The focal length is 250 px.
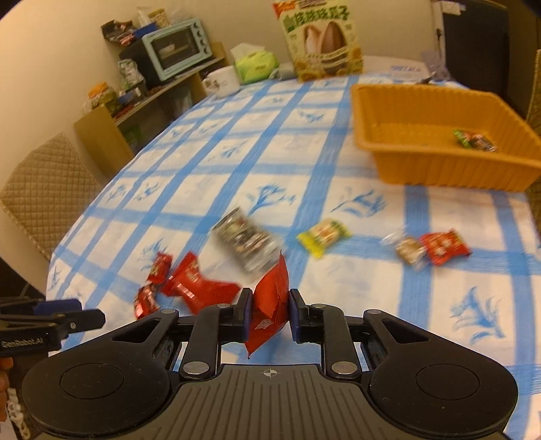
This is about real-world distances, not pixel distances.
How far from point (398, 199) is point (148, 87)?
1417 millimetres

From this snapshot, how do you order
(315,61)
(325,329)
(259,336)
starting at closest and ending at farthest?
(325,329) → (259,336) → (315,61)

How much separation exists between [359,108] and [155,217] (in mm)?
331

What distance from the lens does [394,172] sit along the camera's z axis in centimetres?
25.3

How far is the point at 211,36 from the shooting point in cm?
121.8

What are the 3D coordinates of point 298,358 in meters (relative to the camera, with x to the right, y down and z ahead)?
(0.022, 0.098, 0.181)

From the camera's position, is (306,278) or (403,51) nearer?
(306,278)

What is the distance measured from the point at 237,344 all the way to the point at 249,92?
0.689 metres

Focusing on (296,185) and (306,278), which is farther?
(296,185)

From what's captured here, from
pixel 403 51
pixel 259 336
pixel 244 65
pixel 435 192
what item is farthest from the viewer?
pixel 403 51

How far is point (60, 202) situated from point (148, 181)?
2.585 ft

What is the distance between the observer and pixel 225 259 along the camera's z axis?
10.53 inches

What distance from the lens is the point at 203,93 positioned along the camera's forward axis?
4.098ft

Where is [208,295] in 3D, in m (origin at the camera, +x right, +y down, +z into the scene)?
(-0.056, 0.055, 0.216)

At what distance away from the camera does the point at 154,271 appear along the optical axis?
0.260 meters

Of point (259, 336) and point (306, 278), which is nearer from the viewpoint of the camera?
point (259, 336)

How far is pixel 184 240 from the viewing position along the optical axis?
304 mm

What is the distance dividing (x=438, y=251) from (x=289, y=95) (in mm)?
522

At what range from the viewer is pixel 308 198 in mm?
294

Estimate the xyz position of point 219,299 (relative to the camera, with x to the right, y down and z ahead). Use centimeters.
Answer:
(-4.6, 5.8, 21.9)

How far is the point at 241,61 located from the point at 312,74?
278 millimetres

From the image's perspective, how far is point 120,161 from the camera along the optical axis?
39.66 inches

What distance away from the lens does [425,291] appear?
18.4 cm
